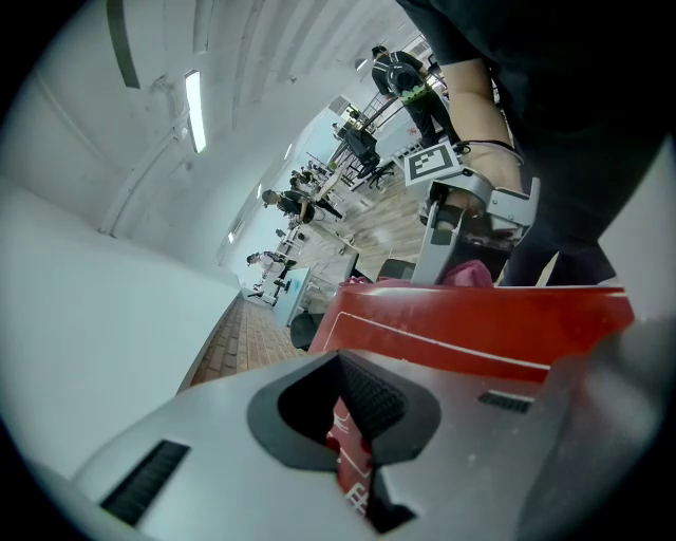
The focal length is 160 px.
Q1. If you measured from the camera, would the spot at (387,172) or the cloth @ (469,276) be closer?
A1. The cloth @ (469,276).

Q2. Of the spot at (288,342) and the spot at (301,292), which has the smaller depth?
A2. The spot at (288,342).

Q3. distance camera the spot at (402,228)
A3. 2.09 meters.

Q4. does the spot at (208,260) sit further than 5 meters away from the lens
A4. No.

Q5. Can you tell if the spot at (193,313) is more than 0.99 meters away from the camera?
A5. No.

